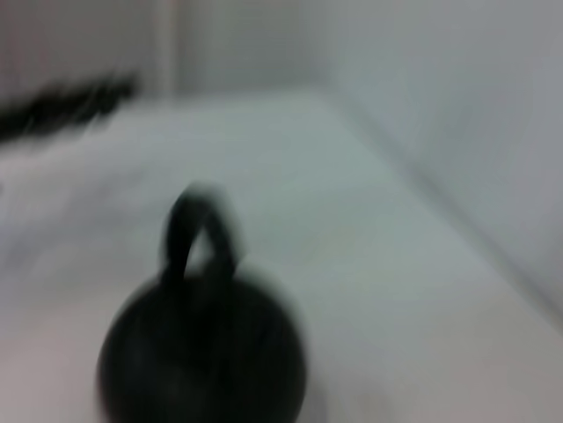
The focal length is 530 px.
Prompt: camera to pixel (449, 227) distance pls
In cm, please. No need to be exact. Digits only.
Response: 53

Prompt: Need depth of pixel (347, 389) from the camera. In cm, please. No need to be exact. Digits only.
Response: 38

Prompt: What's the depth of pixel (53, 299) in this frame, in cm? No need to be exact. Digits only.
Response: 42

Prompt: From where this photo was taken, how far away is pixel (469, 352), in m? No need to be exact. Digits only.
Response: 0.42

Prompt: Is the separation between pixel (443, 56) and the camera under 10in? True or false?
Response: false

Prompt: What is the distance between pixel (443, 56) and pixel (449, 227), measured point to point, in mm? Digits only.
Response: 165

